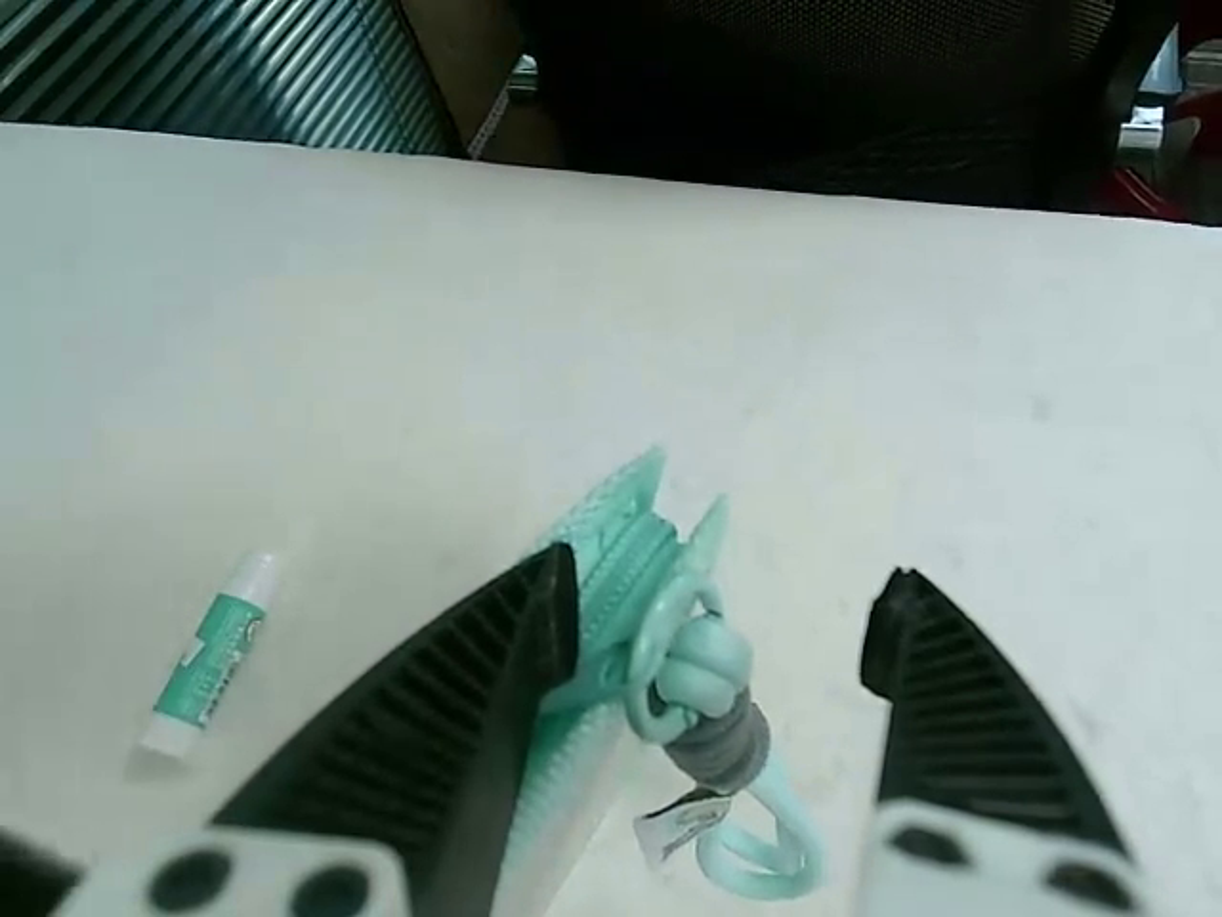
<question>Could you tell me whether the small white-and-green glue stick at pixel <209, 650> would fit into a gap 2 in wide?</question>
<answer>yes</answer>
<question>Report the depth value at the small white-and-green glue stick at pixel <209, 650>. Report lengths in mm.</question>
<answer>302 mm, roughly.</answer>
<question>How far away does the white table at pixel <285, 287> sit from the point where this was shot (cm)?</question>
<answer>It's about 36.2 cm away.</answer>
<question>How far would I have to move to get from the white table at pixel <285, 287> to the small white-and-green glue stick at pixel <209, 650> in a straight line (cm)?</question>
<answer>It's about 14.9 cm.</answer>
